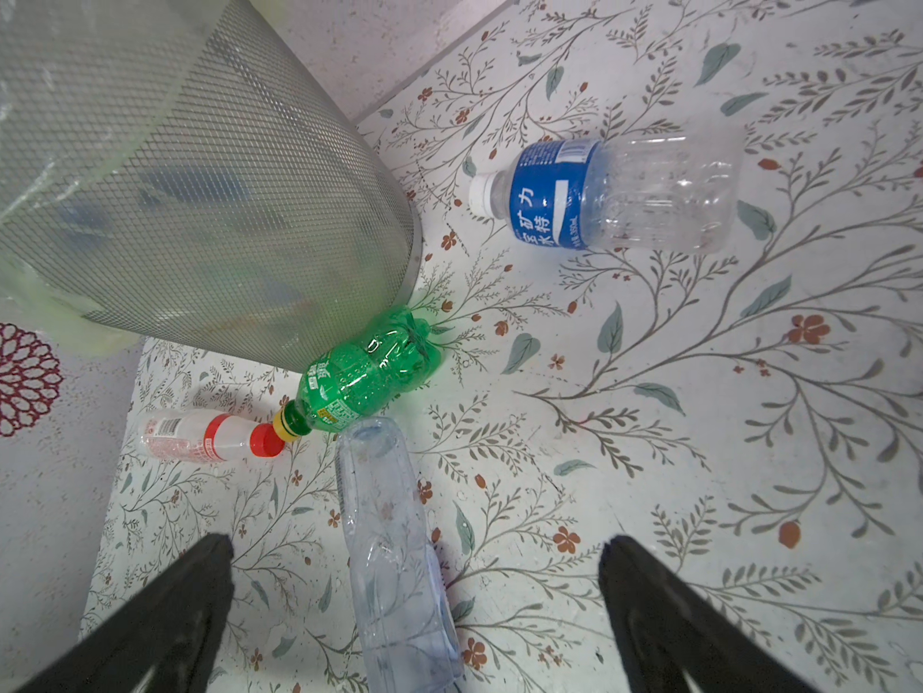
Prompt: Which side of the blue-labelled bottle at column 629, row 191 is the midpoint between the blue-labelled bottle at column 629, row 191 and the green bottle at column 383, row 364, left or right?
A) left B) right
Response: A

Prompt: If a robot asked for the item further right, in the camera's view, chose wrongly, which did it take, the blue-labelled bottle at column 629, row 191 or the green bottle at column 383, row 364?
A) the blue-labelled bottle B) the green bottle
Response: B

